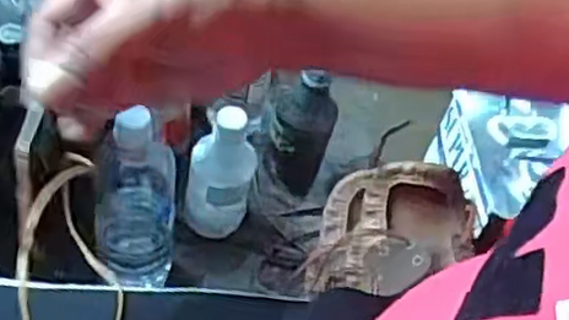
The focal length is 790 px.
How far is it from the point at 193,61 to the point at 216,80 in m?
0.019

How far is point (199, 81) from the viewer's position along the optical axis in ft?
1.186

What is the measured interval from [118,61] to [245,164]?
48.6 centimetres

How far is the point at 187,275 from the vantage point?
0.853 m

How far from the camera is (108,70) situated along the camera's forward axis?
320 mm

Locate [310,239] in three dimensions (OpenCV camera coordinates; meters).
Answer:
(0.029, 0.089, 0.895)

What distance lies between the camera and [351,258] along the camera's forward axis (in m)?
0.728

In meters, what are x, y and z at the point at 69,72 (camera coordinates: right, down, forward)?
(-0.087, -0.035, 0.315)

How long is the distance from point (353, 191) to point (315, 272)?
0.089 m

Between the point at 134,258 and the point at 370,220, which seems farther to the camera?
the point at 134,258

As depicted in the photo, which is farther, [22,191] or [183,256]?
[183,256]

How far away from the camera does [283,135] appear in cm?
87.6

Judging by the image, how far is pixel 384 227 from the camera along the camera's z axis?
0.679 metres

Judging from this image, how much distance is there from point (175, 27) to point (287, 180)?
58.6cm

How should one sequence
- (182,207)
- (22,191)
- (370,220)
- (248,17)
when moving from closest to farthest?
(22,191) → (248,17) → (370,220) → (182,207)

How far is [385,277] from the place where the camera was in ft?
2.194

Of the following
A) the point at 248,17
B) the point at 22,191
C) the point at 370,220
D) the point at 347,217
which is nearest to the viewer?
the point at 22,191

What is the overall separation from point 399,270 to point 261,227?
258 millimetres

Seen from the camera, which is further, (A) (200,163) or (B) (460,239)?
(A) (200,163)

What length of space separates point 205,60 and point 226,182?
0.447 metres

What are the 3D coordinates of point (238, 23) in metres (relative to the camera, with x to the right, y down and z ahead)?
(-0.020, -0.059, 0.343)

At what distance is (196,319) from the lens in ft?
1.214

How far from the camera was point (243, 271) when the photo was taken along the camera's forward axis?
2.821 feet
